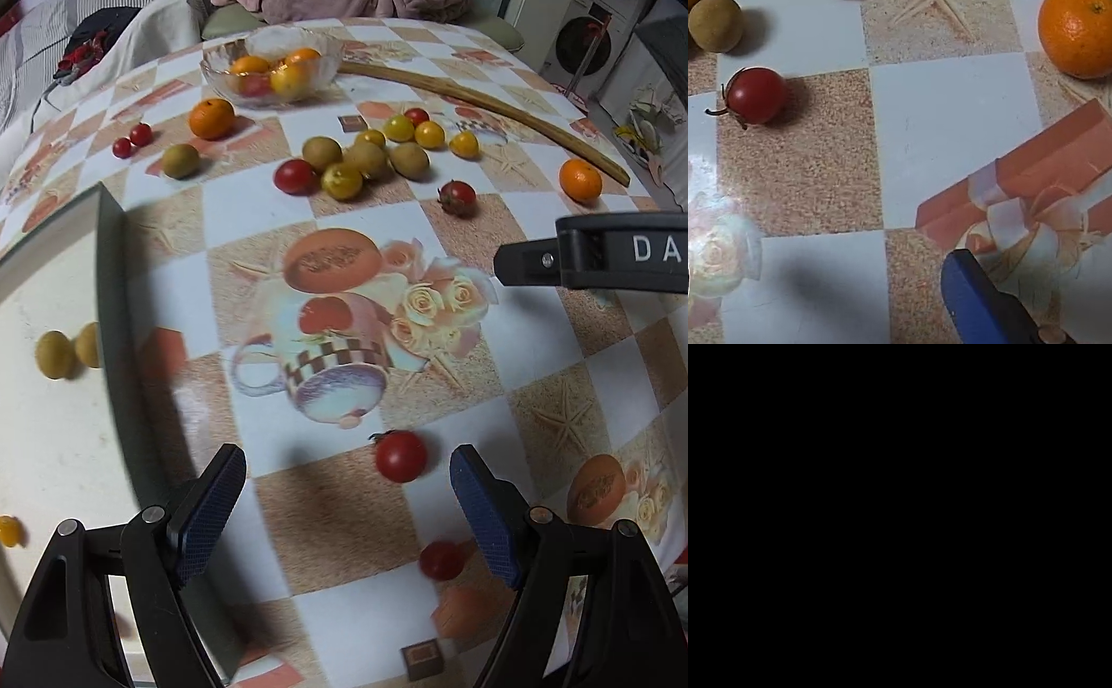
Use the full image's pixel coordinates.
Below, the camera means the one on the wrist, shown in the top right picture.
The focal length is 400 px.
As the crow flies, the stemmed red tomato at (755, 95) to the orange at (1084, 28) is 0.123 m.
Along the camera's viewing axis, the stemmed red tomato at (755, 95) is 0.132 m out.
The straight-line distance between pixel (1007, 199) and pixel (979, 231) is 0.016 m.
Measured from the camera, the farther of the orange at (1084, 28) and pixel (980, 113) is pixel (980, 113).
